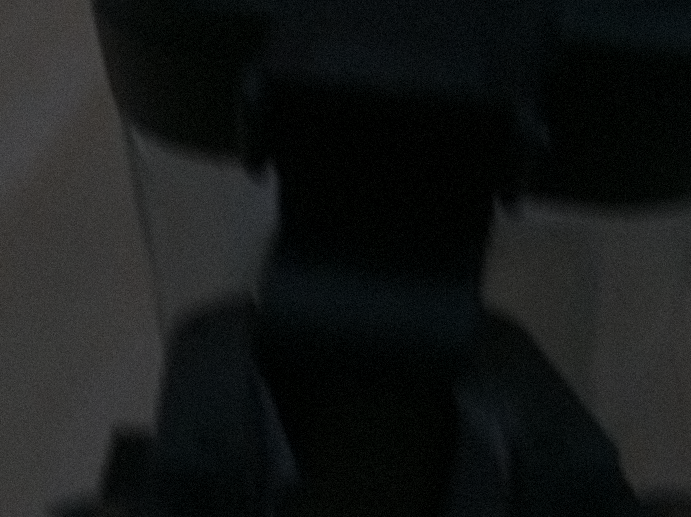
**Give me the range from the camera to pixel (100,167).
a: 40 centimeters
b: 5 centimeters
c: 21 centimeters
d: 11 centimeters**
c

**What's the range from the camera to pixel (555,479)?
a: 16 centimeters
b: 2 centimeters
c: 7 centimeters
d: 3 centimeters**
c

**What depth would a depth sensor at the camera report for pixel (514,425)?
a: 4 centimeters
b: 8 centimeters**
b

